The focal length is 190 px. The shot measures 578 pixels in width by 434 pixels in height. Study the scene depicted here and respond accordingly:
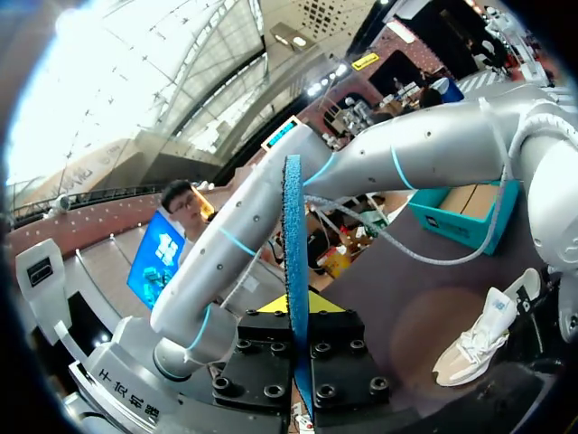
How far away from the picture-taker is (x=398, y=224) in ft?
2.759

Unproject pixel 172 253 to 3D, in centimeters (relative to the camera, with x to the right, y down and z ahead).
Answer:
(-93.5, 22.5, 113.9)

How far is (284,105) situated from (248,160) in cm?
260.3

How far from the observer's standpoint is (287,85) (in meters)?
5.340

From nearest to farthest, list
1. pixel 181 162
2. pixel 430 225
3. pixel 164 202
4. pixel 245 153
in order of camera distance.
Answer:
pixel 430 225 < pixel 164 202 < pixel 181 162 < pixel 245 153

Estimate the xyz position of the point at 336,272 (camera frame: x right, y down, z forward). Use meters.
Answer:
(0.382, 0.555, 2.040)

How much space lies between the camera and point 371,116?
3.603 m

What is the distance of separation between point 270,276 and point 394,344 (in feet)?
2.399

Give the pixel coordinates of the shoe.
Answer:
(479, 339)

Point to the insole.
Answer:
[293, 235]

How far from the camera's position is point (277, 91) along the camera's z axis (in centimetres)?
543.4

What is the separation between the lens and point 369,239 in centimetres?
209.5

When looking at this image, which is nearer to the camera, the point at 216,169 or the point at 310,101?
the point at 310,101

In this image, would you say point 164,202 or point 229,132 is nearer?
point 164,202

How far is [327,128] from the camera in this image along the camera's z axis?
20.946 ft

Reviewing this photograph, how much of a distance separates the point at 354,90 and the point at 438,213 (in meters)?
6.488

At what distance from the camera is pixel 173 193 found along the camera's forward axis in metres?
0.734

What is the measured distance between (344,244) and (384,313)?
1788 mm

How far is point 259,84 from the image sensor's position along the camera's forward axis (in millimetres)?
5106
